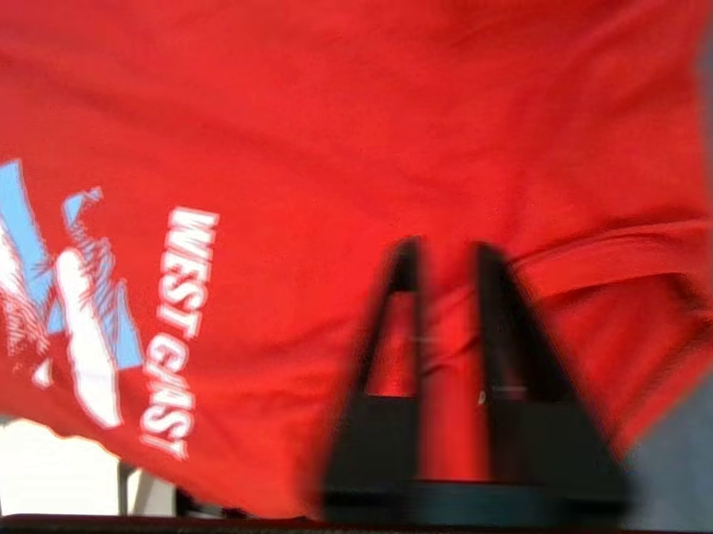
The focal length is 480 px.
Tell me which of the spot at (x=712, y=291) and the spot at (x=522, y=97) is more distant from the lens.
Answer:
spot at (x=522, y=97)
What is the depth value of the spot at (x=355, y=24), in millimetres?
Answer:
190
The spot at (x=418, y=204) is how far from the camera, in millimetres?
Answer:
192
